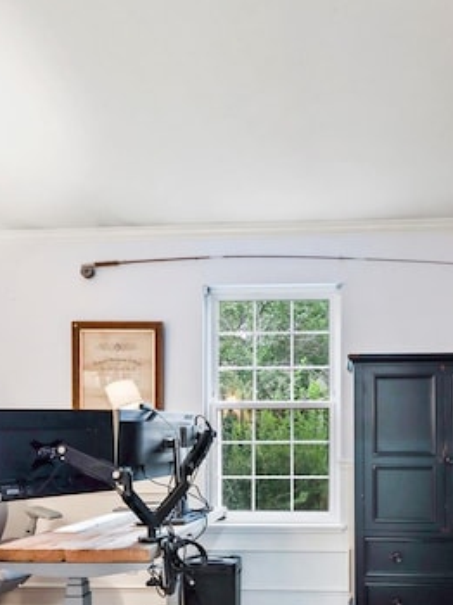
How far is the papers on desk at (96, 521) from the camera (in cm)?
266.4
